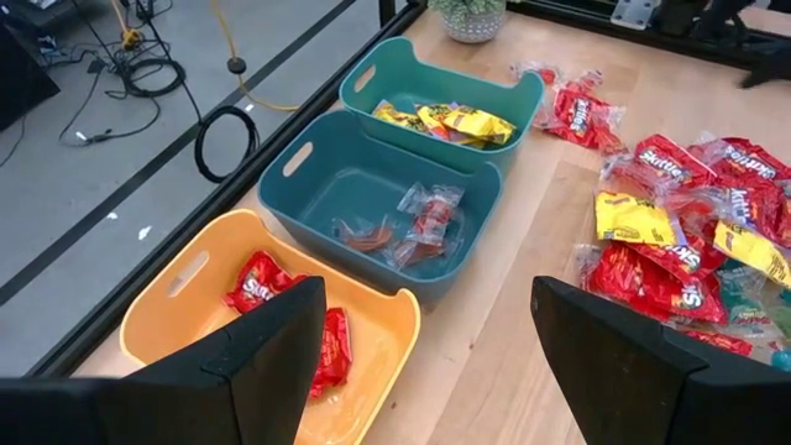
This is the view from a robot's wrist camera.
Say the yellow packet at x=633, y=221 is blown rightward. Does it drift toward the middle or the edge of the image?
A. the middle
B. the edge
B.
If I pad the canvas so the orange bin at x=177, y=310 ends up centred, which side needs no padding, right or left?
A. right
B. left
A.
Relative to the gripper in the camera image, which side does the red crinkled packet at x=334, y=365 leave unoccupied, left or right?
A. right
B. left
A.
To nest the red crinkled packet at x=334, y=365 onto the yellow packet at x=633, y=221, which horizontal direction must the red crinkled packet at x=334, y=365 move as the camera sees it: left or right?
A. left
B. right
B.
